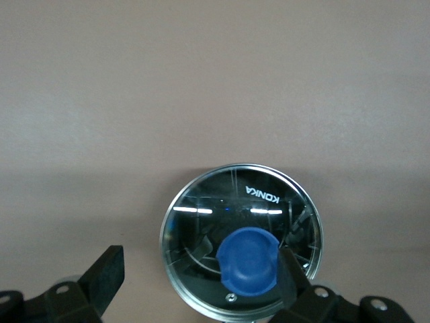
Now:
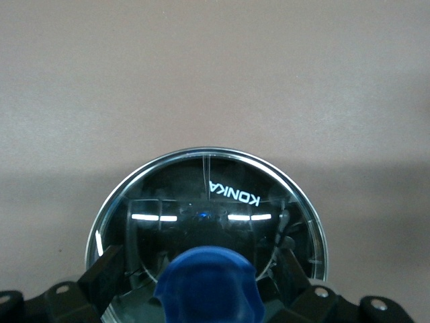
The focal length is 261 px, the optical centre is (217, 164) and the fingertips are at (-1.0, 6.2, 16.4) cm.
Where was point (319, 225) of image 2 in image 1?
[318, 219]
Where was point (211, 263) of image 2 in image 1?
[252, 237]
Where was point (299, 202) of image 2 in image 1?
[305, 201]
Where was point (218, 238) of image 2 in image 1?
[250, 225]
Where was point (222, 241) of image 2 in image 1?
[254, 225]
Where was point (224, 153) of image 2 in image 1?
[255, 167]
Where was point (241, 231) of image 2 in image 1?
[265, 220]
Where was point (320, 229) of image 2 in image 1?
[319, 222]
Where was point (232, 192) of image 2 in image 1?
[261, 194]
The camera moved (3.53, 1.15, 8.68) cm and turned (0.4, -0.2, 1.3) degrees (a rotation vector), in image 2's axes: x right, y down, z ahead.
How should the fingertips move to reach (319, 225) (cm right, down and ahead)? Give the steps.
In image 1: (318, 219)
Lens distortion: small
Without the rotation = (318, 219) rotated by (-0.4, 0.2, -1.3) degrees = (320, 219)
Parallax in y = 219 - 225 = -6 px, too small to triangulate
Depth ≈ 18.9 cm
Right of the camera = (x - centre x) · depth / focal length = (319 - 217) · 18.9 / 261 = 7.4 cm
Down from the camera = (y - centre y) · depth / focal length = (225 - 164) · 18.9 / 261 = 4.4 cm
Offset = (right, down, depth) - fingertips = (7.4, 4.4, 18.9) - (-1.0, 6.2, 16.4) = (8.4, -1.8, 2.5) cm
Between the fingers? no
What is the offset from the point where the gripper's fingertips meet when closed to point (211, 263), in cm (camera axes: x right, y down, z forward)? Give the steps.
In image 1: (252, 237)
Lens distortion: small
Without the rotation = (252, 237) rotated by (-0.4, 0.2, -1.3) degrees = (255, 238)
Parallax in x = 255 - 211 = 44 px
Pixels from centre = 255 - 217 = 38 px
Depth = (focal length · move right - pixels from centre · move ahead) / parallax = (261 · 3.53 - 38 · 8.68) / 44 = (921.33 - 329.84) / 44 = 591.49 / 44 = 13.4 cm
Right of the camera = (x - centre x) · depth / focal length = (211 - 217) · 13.4 / 261 = -0.3 cm
Down from the camera = (y - centre y) · depth / focal length = (263 - 164) · 13.4 / 261 = 5.1 cm
Offset = (right, down, depth) - fingertips = (-0.3, 5.1, 13.4) - (-1.0, 6.2, 16.4) = (0.7, -1.1, -3.0) cm
Between the fingers? maybe
